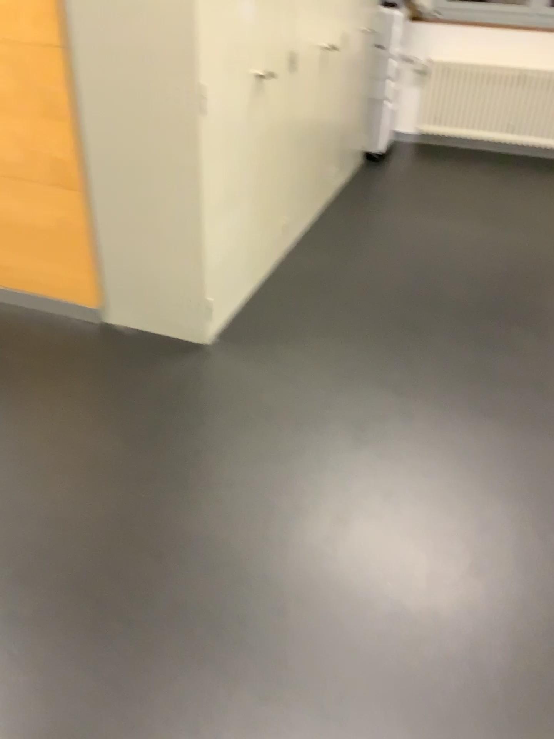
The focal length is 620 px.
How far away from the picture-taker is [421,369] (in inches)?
99.0

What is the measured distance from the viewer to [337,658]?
1.45m

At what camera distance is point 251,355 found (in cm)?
254

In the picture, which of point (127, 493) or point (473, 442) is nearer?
point (127, 493)

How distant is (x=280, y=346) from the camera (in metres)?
2.61

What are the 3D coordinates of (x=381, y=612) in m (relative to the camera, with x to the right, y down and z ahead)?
(0.27, 0.63, 1.56)

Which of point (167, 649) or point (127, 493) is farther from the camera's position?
point (127, 493)

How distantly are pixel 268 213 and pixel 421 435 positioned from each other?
4.11ft

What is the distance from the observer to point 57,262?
264cm

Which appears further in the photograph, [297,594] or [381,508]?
[381,508]

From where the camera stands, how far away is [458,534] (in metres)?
1.79

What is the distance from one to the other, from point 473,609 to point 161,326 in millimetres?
1640

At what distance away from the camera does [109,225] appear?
8.05ft

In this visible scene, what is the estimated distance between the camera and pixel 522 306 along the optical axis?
3.02 meters

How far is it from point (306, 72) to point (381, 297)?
111cm

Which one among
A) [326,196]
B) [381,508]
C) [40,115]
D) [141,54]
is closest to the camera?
[381,508]

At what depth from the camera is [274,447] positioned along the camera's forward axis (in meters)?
2.07

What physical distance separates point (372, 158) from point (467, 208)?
1083mm

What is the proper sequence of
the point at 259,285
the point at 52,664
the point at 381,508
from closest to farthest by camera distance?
the point at 52,664, the point at 381,508, the point at 259,285

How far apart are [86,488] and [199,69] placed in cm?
137

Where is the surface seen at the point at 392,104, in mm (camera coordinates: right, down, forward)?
(918, -2028, 4863)

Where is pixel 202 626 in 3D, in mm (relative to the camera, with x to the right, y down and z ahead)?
(-180, 646, 1505)

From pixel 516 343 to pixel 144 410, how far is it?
163 cm
